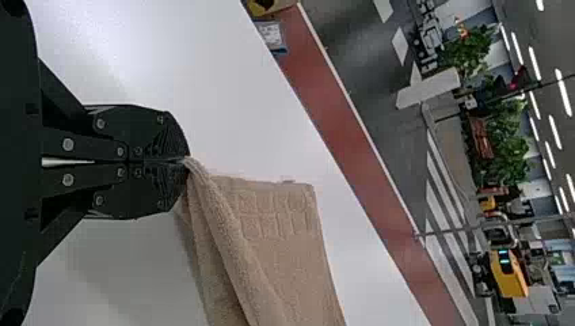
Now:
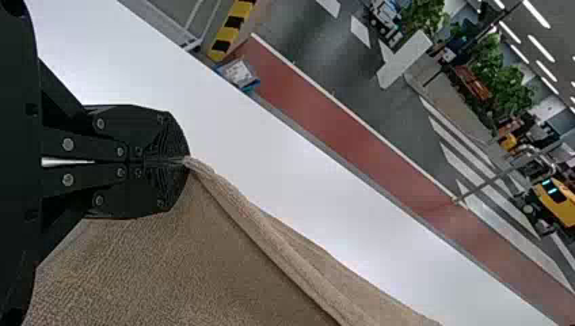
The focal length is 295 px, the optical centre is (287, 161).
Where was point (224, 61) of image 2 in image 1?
[261, 18]
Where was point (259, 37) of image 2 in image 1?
[304, 10]
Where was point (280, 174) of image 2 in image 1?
[271, 133]
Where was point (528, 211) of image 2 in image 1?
[476, 270]
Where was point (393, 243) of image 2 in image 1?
[343, 233]
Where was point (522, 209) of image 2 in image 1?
[471, 267]
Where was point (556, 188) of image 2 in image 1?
[509, 260]
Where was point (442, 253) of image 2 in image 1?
[380, 260]
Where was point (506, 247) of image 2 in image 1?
[443, 293]
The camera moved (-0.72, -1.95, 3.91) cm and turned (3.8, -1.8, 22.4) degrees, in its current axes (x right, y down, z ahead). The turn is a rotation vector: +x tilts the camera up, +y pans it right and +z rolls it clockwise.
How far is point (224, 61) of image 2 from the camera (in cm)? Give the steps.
Match in image 1: (261, 18)
Lens distortion: small
Corrected for the turn = (261, 18) rotated by (-3.8, 1.8, -22.4) degrees = (224, 60)
Parallax in y = 60 − 61 = -1 px, too small to triangulate
Estimated depth ≈ 215.6 cm
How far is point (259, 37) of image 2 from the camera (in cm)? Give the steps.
Match in image 1: (304, 10)
Lens distortion: small
Corrected for the turn = (304, 10) rotated by (-3.8, 1.8, -22.4) degrees = (259, 37)
Parallax in x = 259 − 259 = 0 px, too small to triangulate
Estimated depth ≈ 285.5 cm
